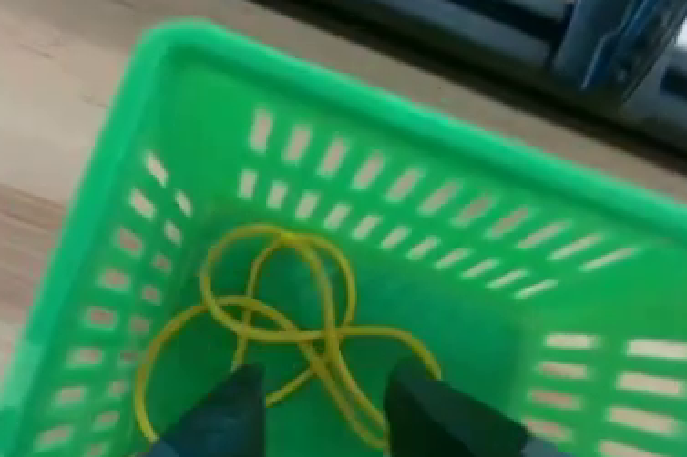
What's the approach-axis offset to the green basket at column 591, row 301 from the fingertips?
Around 23 mm forward.
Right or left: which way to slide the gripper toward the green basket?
right
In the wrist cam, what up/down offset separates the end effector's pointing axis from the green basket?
I'd say 7 mm up.
